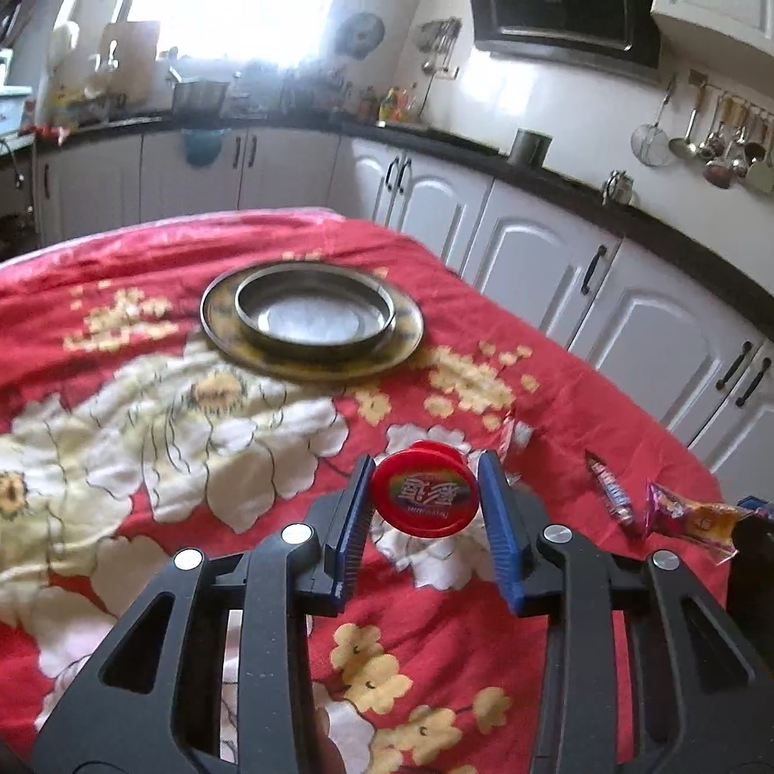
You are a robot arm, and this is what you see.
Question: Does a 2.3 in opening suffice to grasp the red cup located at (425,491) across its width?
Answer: yep

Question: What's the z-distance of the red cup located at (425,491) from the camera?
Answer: ~11.1 cm

